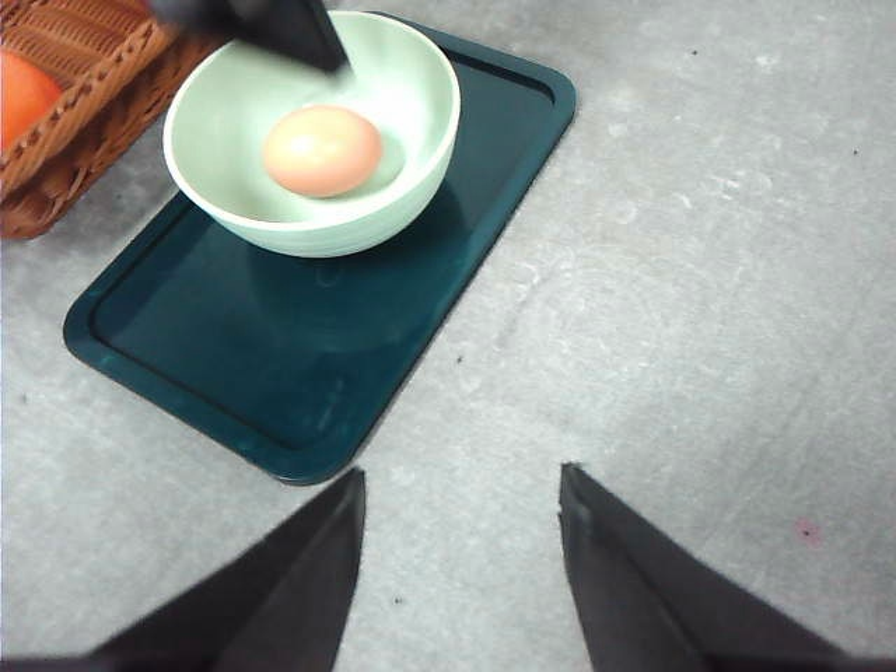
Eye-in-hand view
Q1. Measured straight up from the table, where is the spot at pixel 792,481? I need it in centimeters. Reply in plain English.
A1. Its height is 0.0 cm.

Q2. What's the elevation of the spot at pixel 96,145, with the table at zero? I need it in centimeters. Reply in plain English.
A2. Its height is 1.9 cm.

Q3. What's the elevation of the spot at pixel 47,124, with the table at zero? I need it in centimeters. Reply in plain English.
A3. Its height is 6.3 cm.

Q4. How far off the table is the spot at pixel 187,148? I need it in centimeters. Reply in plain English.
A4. Its height is 5.8 cm.

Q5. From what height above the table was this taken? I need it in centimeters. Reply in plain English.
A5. It's 26.9 cm up.

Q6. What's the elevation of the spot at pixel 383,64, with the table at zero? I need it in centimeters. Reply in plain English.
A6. Its height is 4.9 cm.

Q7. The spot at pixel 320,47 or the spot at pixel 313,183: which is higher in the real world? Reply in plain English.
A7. It's the spot at pixel 320,47.

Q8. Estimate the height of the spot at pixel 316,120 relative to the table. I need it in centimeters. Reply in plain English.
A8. It's 4.8 cm up.

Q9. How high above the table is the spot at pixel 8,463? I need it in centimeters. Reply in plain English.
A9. Its height is 0.0 cm.

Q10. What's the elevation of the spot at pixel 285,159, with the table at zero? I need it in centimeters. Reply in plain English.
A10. Its height is 4.0 cm.

